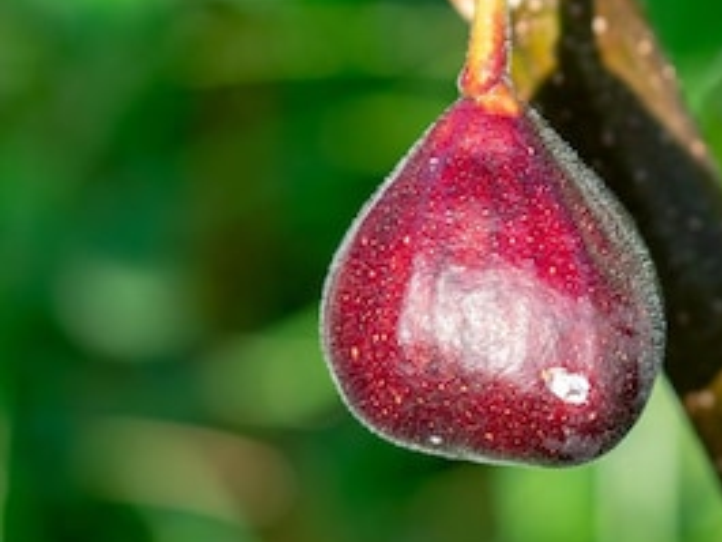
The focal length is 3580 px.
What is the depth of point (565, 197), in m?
0.34
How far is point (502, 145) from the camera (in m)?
0.34
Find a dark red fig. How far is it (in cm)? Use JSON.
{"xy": [494, 298], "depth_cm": 33.8}
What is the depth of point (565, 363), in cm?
33.3
